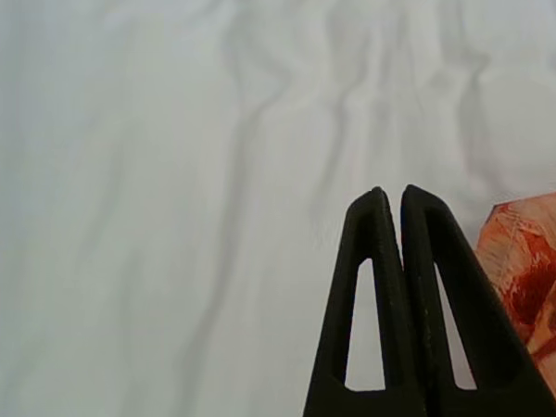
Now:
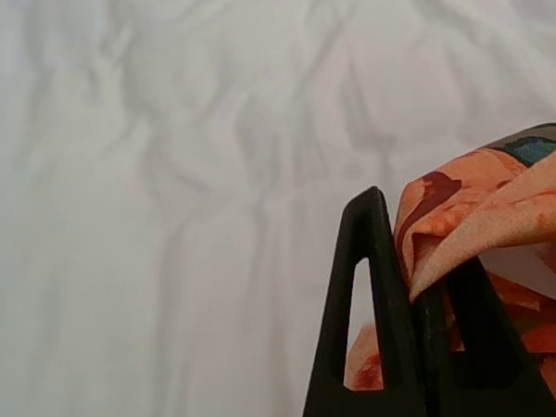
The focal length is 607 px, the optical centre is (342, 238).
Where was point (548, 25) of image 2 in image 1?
out of view
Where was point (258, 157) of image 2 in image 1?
[346, 53]
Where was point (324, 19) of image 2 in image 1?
out of view
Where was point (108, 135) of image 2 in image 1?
[194, 4]
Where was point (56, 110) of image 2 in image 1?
out of view
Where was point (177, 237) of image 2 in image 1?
[255, 118]
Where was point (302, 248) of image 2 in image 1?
[380, 149]
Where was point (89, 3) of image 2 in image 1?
out of view
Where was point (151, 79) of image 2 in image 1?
out of view
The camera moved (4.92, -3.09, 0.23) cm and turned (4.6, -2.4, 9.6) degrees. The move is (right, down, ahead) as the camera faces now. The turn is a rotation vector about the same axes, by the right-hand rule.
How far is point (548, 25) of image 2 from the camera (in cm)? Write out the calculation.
Match in image 1: out of view, so can't triangulate
Depth ~ 34.4 cm
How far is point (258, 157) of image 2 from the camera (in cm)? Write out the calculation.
Match in image 1: (346, 53)
Lens distortion: small
With the camera's turn undone = (346, 53) rotated by (-4.6, 2.4, -9.6) degrees = (345, 105)
Disparity in x = 345 - 258 = 87 px
Pixels from centre = 345 - 342 = 3 px
Depth = (focal length * move right - pixels from centre * move ahead) / disparity = (607 * 4.92 - 3 * 0.23) / 87 = (2986.44 - 0.69) / 87 = 2985.75 / 87 = 34.3 cm
